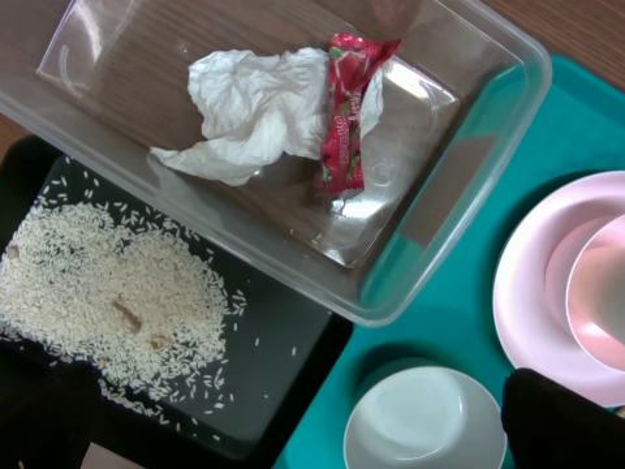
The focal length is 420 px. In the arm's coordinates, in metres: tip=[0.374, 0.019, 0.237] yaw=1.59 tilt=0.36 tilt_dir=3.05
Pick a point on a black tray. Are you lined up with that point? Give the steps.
Black tray: pixel (274, 378)
Where the gripper would land: (291, 265)
Error right in the picture ≈ -0.013 m
Error up in the picture ≈ -0.110 m
Picture right, in the arm's axes = (cos(yaw), sin(yaw)) = (cos(1.59), sin(1.59)) = (-0.019, 1.000)
Picture up, in the arm's axes = (-sin(yaw), cos(yaw)) = (-1.000, -0.019)
Move = error right × picture right + error up × picture up = -0.013 × (-0.019, 1.000) + (-0.110) × (-1.000, -0.019) = (0.110, -0.011) m
New position = tip + move = (0.374, 0.019) + (0.110, -0.011) = (0.484, 0.008) m
Length of the move = √(0.110² + (-0.011)²) = 0.111 m
Lined up (within 0.02 m)? 0.111 ≥ 0.02, so no
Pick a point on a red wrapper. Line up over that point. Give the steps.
Red wrapper: pixel (358, 54)
Where the gripper would land: (291, 265)
Error right in the picture ≈ 0.046 m
Error up in the picture ≈ 0.140 m
Picture right, in the arm's axes = (cos(yaw), sin(yaw)) = (cos(1.59), sin(1.59)) = (-0.019, 1.000)
Picture up, in the arm's axes = (-sin(yaw), cos(yaw)) = (-1.000, -0.019)
Move = error right × picture right + error up × picture up = 0.046 × (-0.019, 1.000) + 0.140 × (-1.000, -0.019) = (-0.141, 0.043) m
New position = tip + move = (0.374, 0.019) + (-0.141, 0.043) = (0.233, 0.062) m
Length of the move = √((-0.141)² + 0.043²) = 0.147 m
Already lined up (within 0.02 m)? 0.147 ≥ 0.02, so no
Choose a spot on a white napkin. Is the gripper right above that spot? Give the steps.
White napkin: pixel (259, 95)
Where the gripper would land: (291, 265)
Error right in the picture ≈ -0.022 m
Error up in the picture ≈ 0.108 m
Picture right, in the arm's axes = (cos(yaw), sin(yaw)) = (cos(1.59), sin(1.59)) = (-0.019, 1.000)
Picture up, in the arm's axes = (-sin(yaw), cos(yaw)) = (-1.000, -0.019)
Move = error right × picture right + error up × picture up = -0.022 × (-0.019, 1.000) + 0.108 × (-1.000, -0.019) = (-0.108, -0.024) m
New position = tip + move = (0.374, 0.019) + (-0.108, -0.024) = (0.266, -0.005) m
Length of the move = √((-0.108)² + (-0.024)²) = 0.111 m
Lined up (within 0.02 m)? 0.111 ≥ 0.02, so no
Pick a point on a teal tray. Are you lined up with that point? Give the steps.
Teal tray: pixel (595, 132)
Where the gripper would land: (291, 265)
Error right in the picture ≈ 0.238 m
Error up in the picture ≈ 0.093 m
Picture right, in the arm's axes = (cos(yaw), sin(yaw)) = (cos(1.59), sin(1.59)) = (-0.019, 1.000)
Picture up, in the arm's axes = (-sin(yaw), cos(yaw)) = (-1.000, -0.019)
Move = error right × picture right + error up × picture up = 0.238 × (-0.019, 1.000) + 0.093 × (-1.000, -0.019) = (-0.098, 0.236) m
New position = tip + move = (0.374, 0.019) + (-0.098, 0.236) = (0.276, 0.255) m
Length of the move = √((-0.098)² + 0.236²) = 0.256 m
Lined up (within 0.02 m)? 0.256 ≥ 0.02, so no
